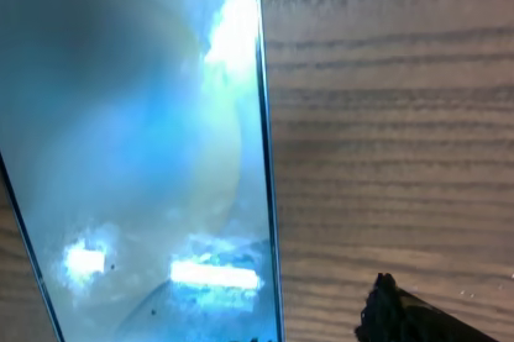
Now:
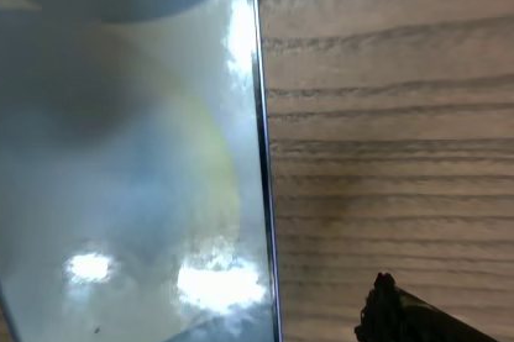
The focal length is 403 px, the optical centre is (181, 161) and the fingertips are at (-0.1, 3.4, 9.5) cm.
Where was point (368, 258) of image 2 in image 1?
[357, 200]
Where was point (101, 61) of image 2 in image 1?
[121, 13]
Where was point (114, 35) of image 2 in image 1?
out of view
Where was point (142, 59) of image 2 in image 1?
[158, 13]
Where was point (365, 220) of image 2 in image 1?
[353, 164]
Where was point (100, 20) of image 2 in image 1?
out of view
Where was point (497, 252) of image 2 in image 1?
[471, 194]
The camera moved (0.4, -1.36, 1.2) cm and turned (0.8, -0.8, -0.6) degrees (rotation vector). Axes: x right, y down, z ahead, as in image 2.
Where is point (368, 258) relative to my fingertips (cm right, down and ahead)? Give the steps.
Same point in image 1: (357, 200)
Lens distortion: small
Without the rotation = (357, 200) rotated by (-0.8, 0.8, 0.6) degrees = (364, 208)
Parallax in y = 208 − 258 = -50 px
Pixels from centre = 208 − 161 = 47 px
Depth = (focal length × move down − pixels from centre × move ahead) ÷ parallax = (403 × (-1.36) − 47 × 1.2) ÷ (-50) = (-548.08 − 56.4) ÷ (-50) = -604.48 ÷ (-50) = 12.1 cm
Right of the camera = (x − centre x) × depth ÷ focal length = (368 − 181) × 12.1 ÷ 403 = 5.6 cm
Down from the camera = (y − centre y) × depth ÷ focal length = (258 − 161) × 12.1 ÷ 403 = 2.9 cm
Offset = (right, down, depth) − fingertips = (5.6, 2.9, 12.1) − (-0.1, 3.4, 9.5) = (5.7, -0.5, 2.6) cm
Is that point where the fingertips would close? no
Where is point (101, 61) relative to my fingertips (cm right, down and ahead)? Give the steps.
Same point in image 1: (121, 13)
Lens distortion: small
Without the rotation = (121, 13) rotated by (-0.8, 0.8, 0.6) degrees = (129, 19)
Parallax in y = 19 − 61 = -42 px
Pixels from centre = 19 − 161 = -142 px
Depth = (focal length × move down − pixels from centre × move ahead) ÷ parallax = (403 × (-1.36) − (-142) × 1.2) ÷ (-42) = (-548.08 − (-170.4)) ÷ (-42) = -377.68 ÷ (-42) = 9.0 cm
Right of the camera = (x − centre x) × depth ÷ focal length = (101 − 181) × 9.0 ÷ 403 = -1.8 cm
Down from the camera = (y − centre y) × depth ÷ focal length = (61 − 161) × 9.0 ÷ 403 = -2.2 cm
Offset = (right, down, depth) − fingertips = (-1.8, -2.2, 9.0) − (-0.1, 3.4, 9.5) = (-1.7, -5.6, -0.5) cm
Is that point where the fingertips would close? no
